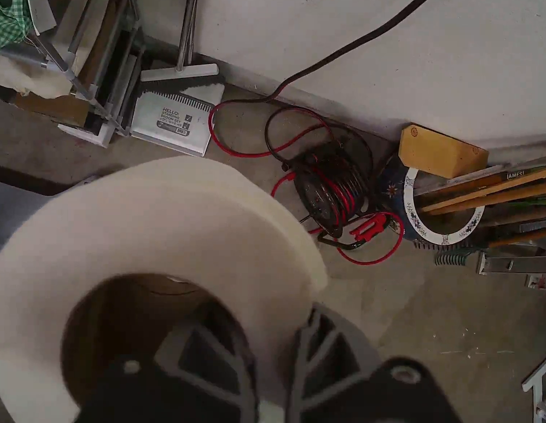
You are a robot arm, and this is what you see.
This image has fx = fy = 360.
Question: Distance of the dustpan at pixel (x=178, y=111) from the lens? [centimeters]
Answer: About 121 cm.

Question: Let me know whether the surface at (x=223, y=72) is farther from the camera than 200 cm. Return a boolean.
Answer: False

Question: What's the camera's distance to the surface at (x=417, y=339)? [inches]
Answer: The depth is 60 in.

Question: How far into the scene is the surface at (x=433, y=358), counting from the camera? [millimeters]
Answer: Maybe 1562 mm.

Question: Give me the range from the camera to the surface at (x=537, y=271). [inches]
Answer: 52 in or so.

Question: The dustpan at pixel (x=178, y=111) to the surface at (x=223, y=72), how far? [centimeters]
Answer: About 21 cm apart.

